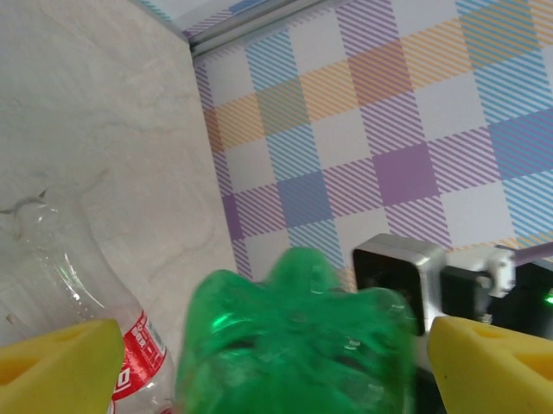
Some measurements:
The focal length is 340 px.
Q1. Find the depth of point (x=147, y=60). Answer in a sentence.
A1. Relative to the camera, point (x=147, y=60) sits at a depth of 46.2 centimeters.

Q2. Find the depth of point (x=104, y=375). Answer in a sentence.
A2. Relative to the camera, point (x=104, y=375) sits at a depth of 8.5 centimeters.

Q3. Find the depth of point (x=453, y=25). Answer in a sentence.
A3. Relative to the camera, point (x=453, y=25) sits at a depth of 52.9 centimeters.

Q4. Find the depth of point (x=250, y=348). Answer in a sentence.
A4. Relative to the camera, point (x=250, y=348) sits at a depth of 9.8 centimeters.

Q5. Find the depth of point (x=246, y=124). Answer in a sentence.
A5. Relative to the camera, point (x=246, y=124) sits at a depth of 64.5 centimeters.

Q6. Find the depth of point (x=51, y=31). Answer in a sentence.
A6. Relative to the camera, point (x=51, y=31) sits at a depth of 32.4 centimeters.

